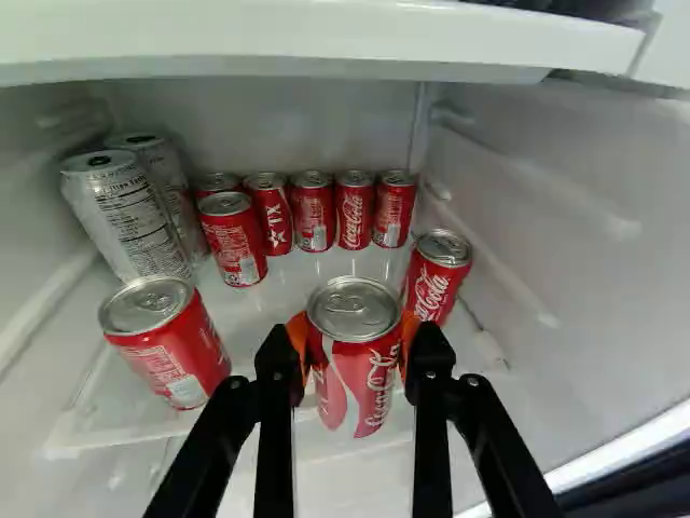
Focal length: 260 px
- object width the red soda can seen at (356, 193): 5 cm
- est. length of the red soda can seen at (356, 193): 11 cm
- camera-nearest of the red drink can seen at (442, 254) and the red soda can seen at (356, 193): the red drink can
